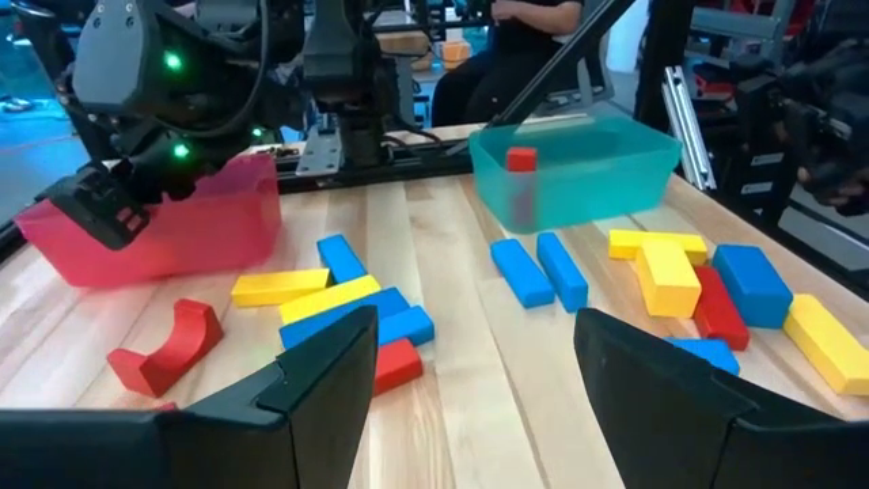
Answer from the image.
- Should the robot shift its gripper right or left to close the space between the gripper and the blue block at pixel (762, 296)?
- right
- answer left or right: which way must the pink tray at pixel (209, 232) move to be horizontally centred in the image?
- right
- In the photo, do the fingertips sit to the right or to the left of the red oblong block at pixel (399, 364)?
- right
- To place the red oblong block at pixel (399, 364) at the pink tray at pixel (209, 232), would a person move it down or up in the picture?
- up
